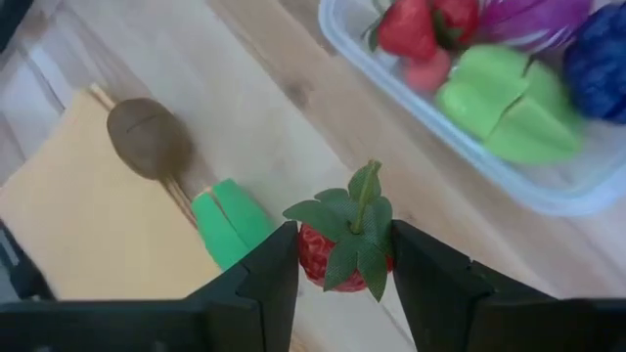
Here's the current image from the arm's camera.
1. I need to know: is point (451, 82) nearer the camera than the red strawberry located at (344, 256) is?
no
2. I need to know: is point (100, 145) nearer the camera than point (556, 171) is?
no
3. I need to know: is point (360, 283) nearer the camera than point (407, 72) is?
yes
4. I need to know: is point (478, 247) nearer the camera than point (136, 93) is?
yes
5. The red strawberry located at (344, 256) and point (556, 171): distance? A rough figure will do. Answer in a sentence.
I'd say 16 cm.
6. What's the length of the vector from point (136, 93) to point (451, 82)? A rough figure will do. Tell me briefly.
26 cm or so.
